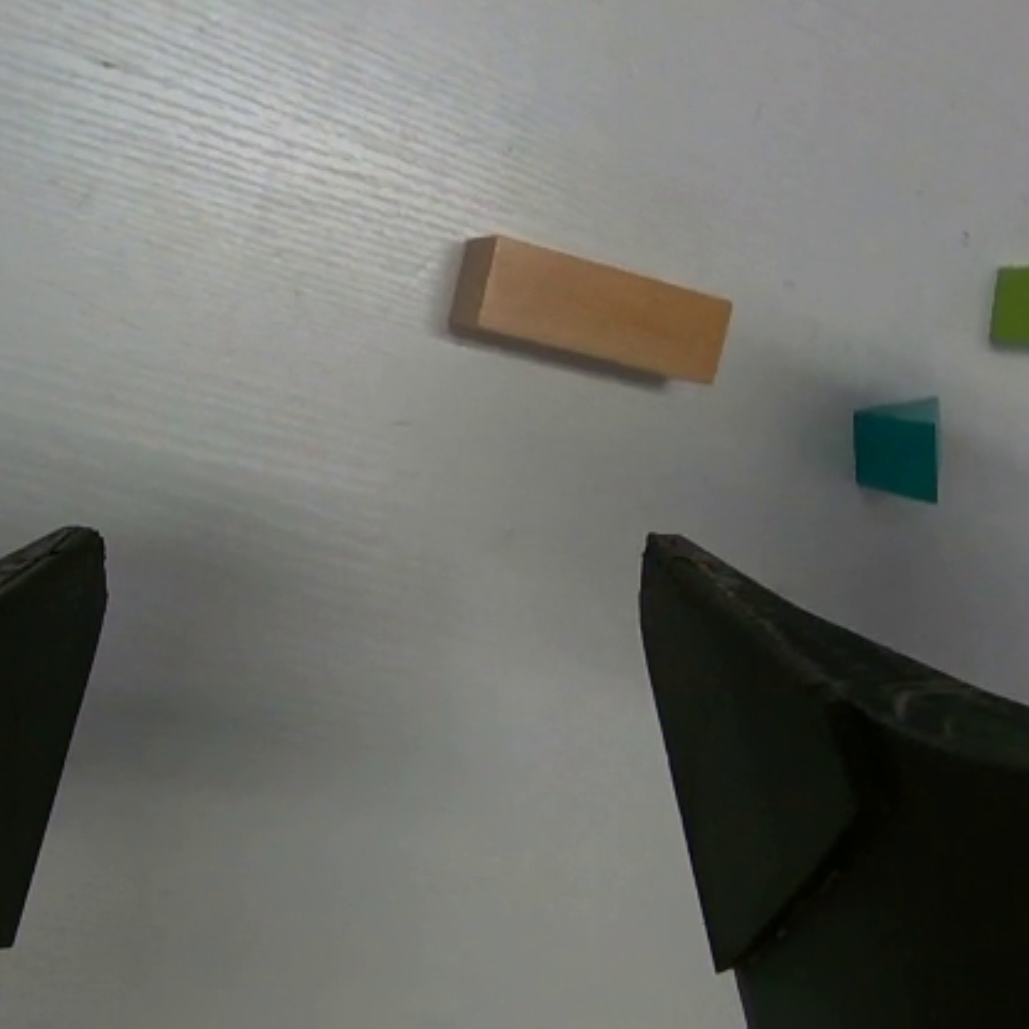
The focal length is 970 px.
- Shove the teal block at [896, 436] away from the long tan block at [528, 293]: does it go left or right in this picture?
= right
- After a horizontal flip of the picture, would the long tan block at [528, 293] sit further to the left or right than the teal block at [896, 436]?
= right
